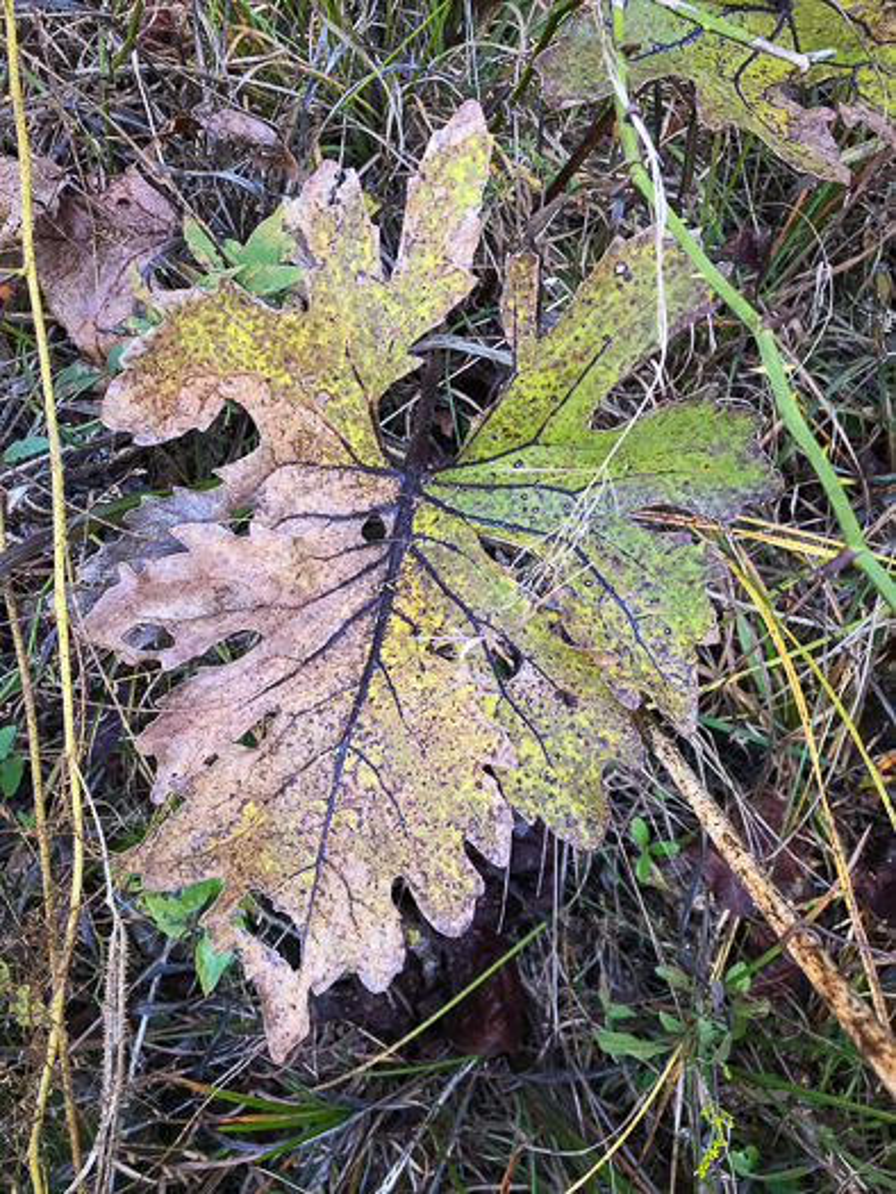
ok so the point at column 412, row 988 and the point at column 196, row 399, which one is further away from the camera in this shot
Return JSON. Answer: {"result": "point at column 412, row 988"}
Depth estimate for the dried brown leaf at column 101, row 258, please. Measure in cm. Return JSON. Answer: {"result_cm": 36.7}
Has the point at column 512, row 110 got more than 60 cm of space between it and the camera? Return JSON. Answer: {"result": false}
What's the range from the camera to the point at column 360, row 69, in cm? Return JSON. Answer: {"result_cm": 37.3}
